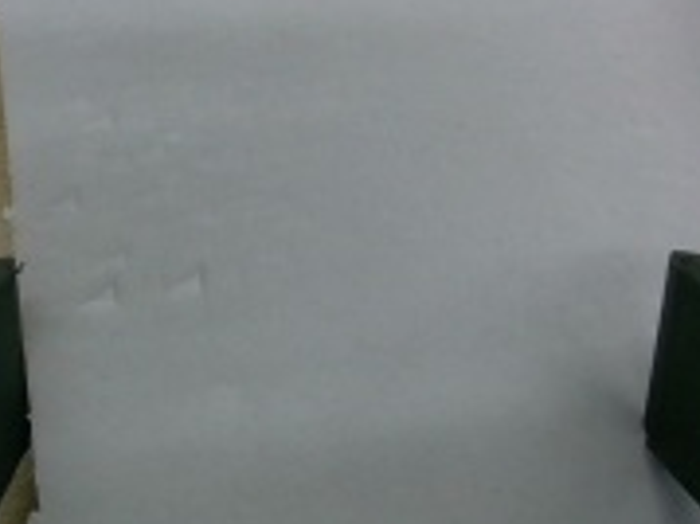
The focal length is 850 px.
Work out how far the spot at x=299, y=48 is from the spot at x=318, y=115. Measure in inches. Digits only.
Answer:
0.5
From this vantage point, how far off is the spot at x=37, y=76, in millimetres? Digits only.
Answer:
99
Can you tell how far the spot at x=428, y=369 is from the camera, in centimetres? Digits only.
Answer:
9.3
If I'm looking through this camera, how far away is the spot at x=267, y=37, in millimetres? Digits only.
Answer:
111
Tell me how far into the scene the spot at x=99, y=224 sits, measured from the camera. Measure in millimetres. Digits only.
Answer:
93
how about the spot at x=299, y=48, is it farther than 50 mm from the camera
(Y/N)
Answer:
Y.
